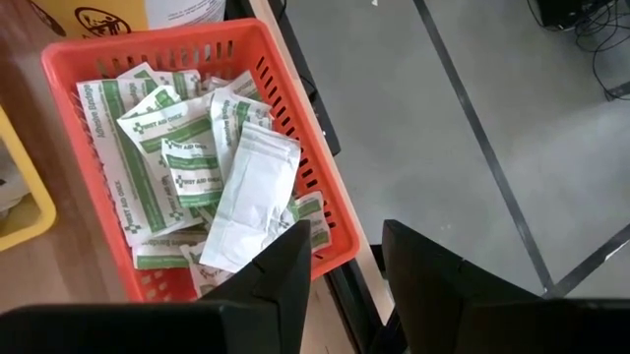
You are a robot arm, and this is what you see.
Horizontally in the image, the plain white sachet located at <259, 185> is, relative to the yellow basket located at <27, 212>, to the right.
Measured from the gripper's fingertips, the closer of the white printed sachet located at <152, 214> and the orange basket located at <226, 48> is the white printed sachet.
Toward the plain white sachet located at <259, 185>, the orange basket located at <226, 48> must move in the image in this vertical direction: down.
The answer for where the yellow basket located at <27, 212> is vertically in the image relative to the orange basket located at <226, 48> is down.
